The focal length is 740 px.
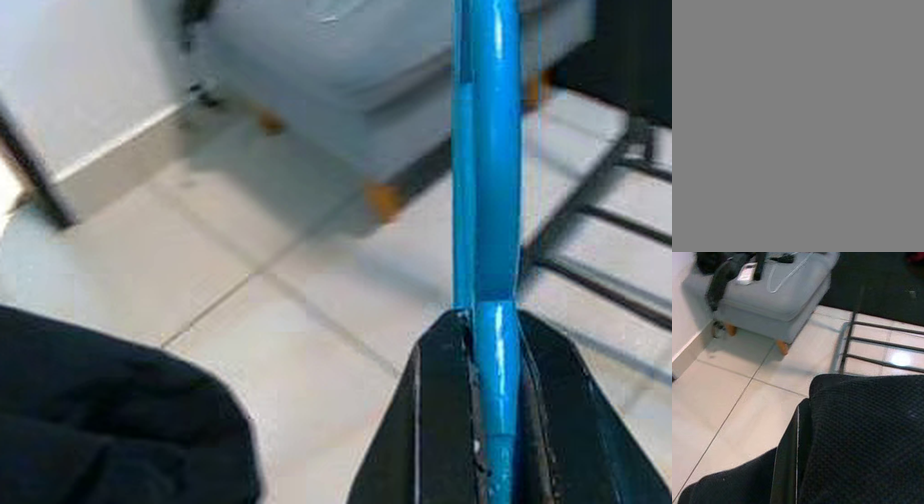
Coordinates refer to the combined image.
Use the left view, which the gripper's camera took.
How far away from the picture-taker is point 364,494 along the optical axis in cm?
7.6

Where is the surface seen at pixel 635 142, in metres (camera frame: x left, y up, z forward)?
(-0.442, 0.162, 1.050)

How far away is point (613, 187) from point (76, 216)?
0.922m

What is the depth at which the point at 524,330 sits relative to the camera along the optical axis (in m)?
0.091

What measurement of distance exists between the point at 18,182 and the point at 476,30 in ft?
4.326

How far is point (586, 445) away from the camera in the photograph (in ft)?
0.242

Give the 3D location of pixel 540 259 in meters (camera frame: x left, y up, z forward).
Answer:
(-0.265, -0.011, 0.938)

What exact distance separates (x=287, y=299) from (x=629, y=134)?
566 millimetres

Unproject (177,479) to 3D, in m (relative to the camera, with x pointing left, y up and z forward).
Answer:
(0.080, -0.117, 0.394)

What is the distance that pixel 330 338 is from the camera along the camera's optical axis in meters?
1.080

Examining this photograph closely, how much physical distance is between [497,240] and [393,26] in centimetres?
87.5

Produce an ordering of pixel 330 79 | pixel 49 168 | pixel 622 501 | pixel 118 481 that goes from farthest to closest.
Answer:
pixel 49 168
pixel 330 79
pixel 118 481
pixel 622 501

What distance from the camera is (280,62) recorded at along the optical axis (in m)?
0.958

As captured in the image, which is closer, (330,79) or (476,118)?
(476,118)

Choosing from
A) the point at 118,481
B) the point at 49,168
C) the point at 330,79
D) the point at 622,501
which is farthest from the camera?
the point at 49,168

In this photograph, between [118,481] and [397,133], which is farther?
[397,133]

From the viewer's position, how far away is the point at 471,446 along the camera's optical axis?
0.243 feet

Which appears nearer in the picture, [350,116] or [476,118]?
[476,118]

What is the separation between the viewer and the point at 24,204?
141.9 cm

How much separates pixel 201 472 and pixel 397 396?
352 mm

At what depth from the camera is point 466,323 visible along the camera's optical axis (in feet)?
0.310

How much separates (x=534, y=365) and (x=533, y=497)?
0.057 feet

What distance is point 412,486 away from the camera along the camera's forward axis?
0.071 meters
